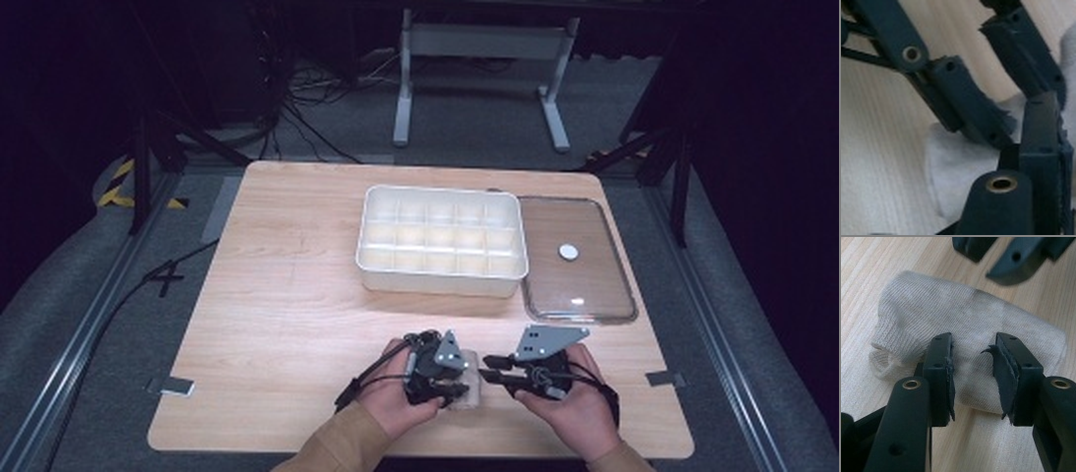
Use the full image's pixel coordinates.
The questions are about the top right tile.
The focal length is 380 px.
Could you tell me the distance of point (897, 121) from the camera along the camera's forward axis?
189mm

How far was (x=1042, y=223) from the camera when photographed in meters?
0.067

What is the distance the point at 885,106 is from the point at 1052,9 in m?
0.102

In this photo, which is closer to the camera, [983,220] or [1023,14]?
[983,220]

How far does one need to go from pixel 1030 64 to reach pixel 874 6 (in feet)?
0.173

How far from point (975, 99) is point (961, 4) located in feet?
0.351

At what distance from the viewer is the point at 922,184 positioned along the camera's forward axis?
171 millimetres

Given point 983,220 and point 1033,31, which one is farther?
point 1033,31

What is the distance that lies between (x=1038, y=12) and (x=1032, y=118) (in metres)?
0.137

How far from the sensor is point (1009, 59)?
137 millimetres

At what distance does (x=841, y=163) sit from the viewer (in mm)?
185

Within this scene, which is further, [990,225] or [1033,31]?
[1033,31]

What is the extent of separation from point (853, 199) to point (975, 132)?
7.4 cm

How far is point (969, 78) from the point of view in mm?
128

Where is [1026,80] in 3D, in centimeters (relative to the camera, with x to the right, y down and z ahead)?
(2.5, -1.3, 13.4)

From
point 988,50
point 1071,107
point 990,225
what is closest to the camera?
point 990,225

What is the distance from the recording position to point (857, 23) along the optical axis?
0.115m

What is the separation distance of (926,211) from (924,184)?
0.012 metres

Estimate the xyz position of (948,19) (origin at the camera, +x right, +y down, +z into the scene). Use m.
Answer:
(-0.005, -0.054, 0.214)

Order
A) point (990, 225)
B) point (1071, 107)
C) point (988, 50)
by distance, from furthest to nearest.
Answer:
point (988, 50)
point (1071, 107)
point (990, 225)

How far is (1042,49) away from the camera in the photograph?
129 millimetres

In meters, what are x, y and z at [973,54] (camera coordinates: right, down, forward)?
(0.008, -0.033, 0.198)

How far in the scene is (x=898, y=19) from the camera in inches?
4.49
